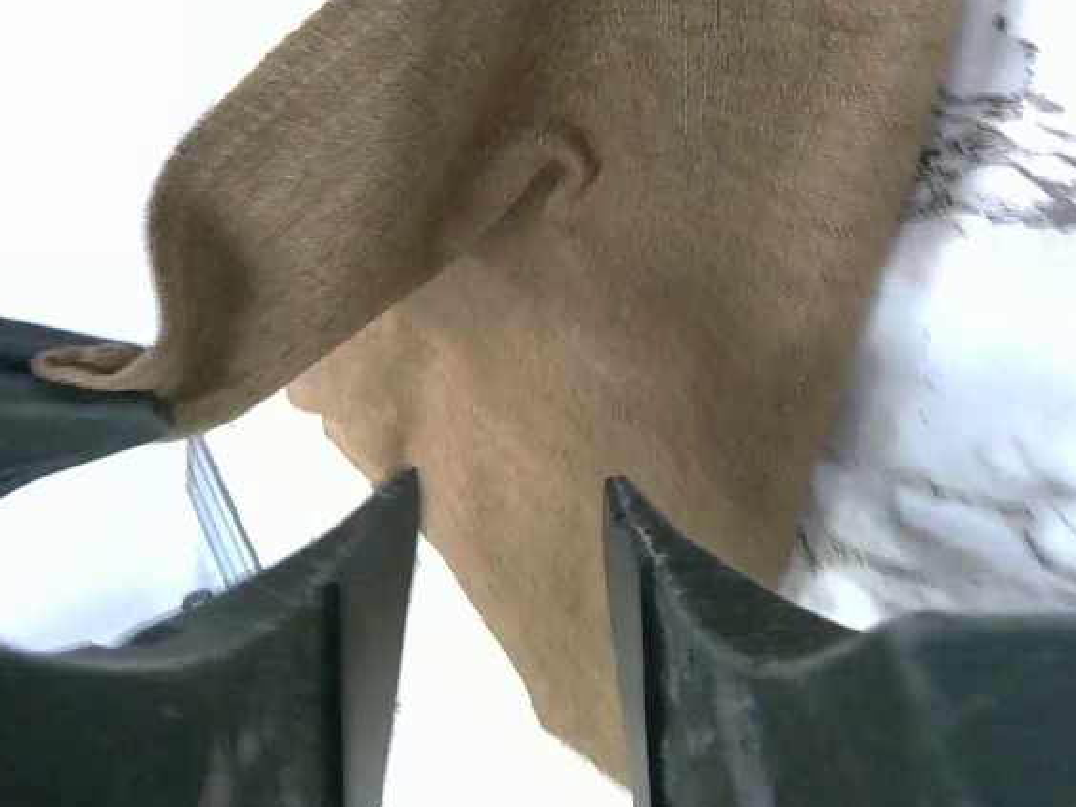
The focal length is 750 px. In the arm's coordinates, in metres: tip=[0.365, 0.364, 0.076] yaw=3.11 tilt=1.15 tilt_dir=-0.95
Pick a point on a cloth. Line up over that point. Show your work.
Cloth: at (554, 199)
Going straight down, the gripper lands at: (692, 466)
Offset right in the image ≈ -0.040 m
Offset up in the image ≈ 0.069 m
Image right, in the arm's axes = (cos(yaw), sin(yaw)) = (cos(3.11), sin(3.11)) = (-1.000, 0.032)
Image up, in the arm's axes = (-sin(yaw), cos(yaw)) = (-0.032, -1.000)
Move = offset right * image right + offset up * image up = -0.040 * (-1.000, 0.032) + 0.069 * (-0.032, -1.000) = (0.038, -0.070) m
Target = tip + move = (0.365, 0.364) + (0.038, -0.070) = (0.403, 0.294) m
Distance to move = sqrt(0.038^2 + (-0.070)^2) = 0.080 m
Lined up before moving (within 0.02 m)? 0.080 >= 0.02, so no
